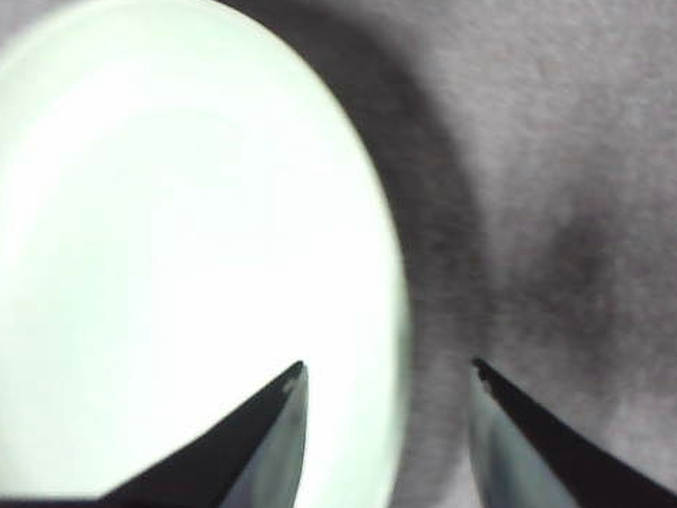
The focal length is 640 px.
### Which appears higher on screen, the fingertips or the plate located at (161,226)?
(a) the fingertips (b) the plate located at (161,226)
b

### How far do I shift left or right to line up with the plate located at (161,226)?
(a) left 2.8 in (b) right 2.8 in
a

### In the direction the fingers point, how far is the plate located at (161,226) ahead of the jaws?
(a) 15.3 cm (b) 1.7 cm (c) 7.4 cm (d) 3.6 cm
c

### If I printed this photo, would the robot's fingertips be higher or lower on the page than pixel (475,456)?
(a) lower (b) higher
b

